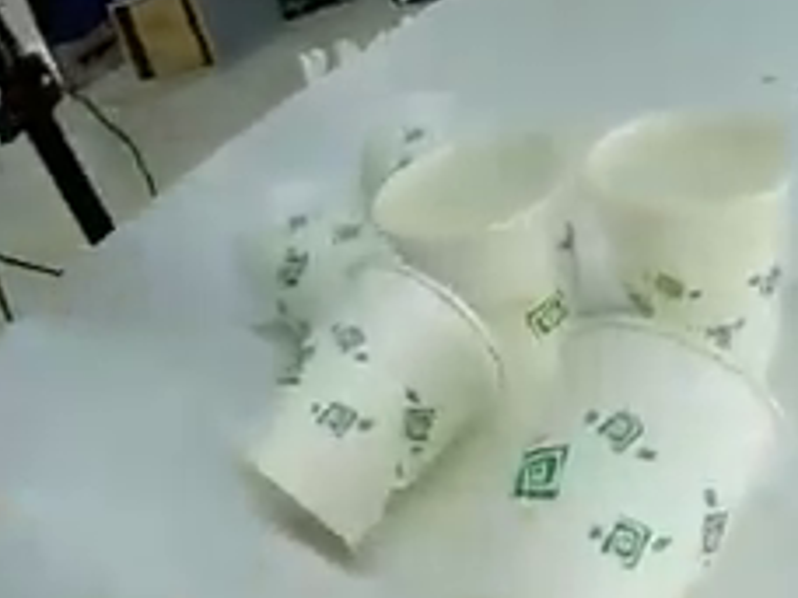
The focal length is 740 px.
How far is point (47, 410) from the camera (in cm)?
37.3
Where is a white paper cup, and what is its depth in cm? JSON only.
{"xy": [649, 449], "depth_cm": 17.2}
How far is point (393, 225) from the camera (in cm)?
25.1
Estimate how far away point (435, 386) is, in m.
0.238
